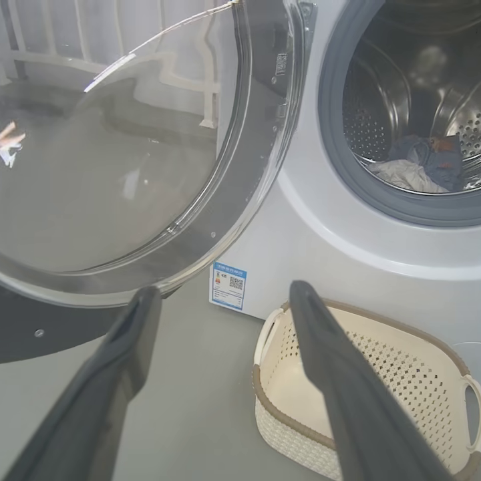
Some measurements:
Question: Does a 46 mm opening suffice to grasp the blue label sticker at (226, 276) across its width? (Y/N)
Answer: N

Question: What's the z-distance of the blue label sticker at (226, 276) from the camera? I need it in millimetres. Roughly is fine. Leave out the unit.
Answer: 603

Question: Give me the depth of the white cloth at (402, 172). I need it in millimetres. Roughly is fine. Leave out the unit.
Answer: 555

